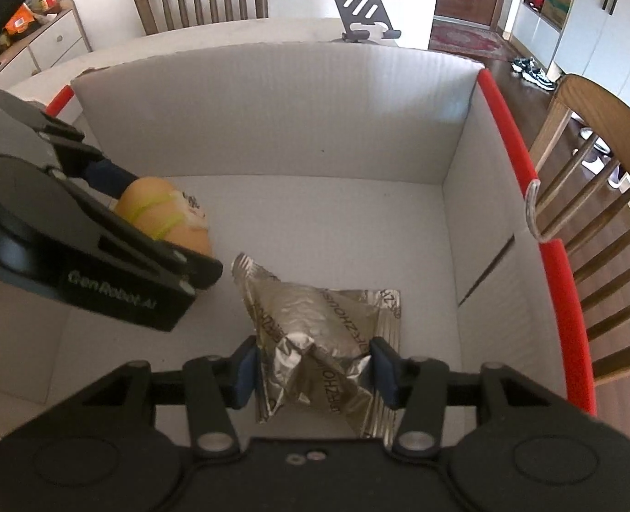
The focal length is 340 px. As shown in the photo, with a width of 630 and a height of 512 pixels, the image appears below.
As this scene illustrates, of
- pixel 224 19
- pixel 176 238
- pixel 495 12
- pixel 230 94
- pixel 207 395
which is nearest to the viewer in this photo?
pixel 207 395

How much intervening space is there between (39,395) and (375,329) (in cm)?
22.3

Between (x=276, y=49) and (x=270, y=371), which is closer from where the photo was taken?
(x=270, y=371)

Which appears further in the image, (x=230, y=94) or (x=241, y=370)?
(x=230, y=94)

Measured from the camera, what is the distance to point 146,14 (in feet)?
2.709

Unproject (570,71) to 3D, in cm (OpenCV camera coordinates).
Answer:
(162.4, -119.2, 147.9)

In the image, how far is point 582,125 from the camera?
1501mm

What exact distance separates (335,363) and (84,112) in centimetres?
24.2

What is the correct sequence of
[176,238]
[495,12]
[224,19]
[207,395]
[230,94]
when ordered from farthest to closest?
1. [495,12]
2. [224,19]
3. [230,94]
4. [176,238]
5. [207,395]

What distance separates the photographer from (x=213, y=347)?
190 millimetres

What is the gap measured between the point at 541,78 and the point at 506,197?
2387 millimetres

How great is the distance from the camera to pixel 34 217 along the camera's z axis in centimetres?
6.6

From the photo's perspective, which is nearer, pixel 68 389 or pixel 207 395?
pixel 207 395

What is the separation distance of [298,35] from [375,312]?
40.9 centimetres

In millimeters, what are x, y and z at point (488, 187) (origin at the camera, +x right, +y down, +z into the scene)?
(89, -36, 157)

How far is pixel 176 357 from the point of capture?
0.614 ft

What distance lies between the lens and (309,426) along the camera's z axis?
6.35 inches

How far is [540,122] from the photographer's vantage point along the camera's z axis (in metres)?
1.508

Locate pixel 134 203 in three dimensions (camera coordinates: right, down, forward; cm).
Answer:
(-10.1, -3.0, 17.0)

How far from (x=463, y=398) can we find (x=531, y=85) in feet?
8.052

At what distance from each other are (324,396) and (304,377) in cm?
1.2

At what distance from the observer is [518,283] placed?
0.123 metres

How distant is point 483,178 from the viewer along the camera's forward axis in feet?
0.539
